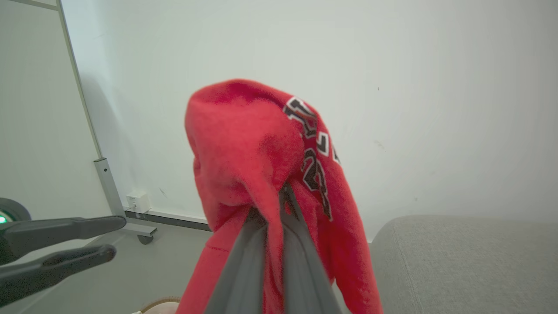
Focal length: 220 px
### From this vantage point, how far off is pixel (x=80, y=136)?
Approximately 0.760 meters.

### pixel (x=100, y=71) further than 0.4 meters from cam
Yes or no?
Yes.

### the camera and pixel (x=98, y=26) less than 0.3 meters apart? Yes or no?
No.

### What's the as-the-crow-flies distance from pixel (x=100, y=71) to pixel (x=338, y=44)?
Approximately 0.937 meters.

